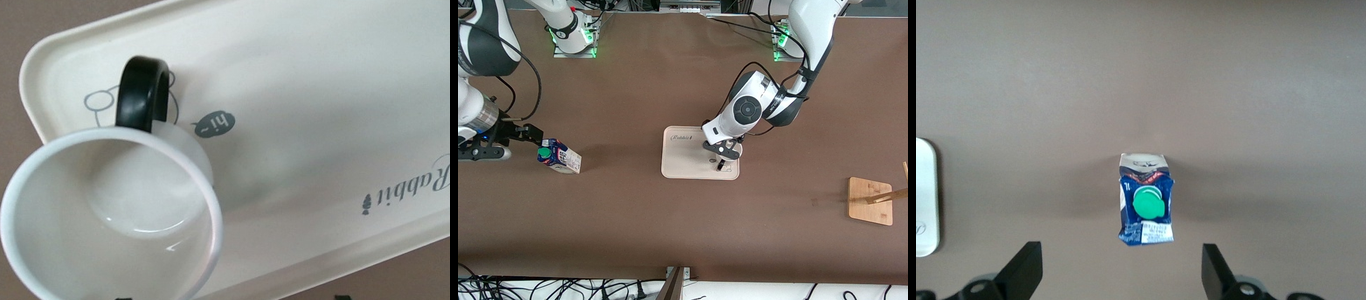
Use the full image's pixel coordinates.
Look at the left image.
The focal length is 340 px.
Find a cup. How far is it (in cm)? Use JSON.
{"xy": [110, 225], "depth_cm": 23.3}
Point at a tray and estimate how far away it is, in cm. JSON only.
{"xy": [349, 93], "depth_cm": 23.9}
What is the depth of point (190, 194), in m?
0.24
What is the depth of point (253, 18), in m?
0.22
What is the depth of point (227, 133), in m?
0.23
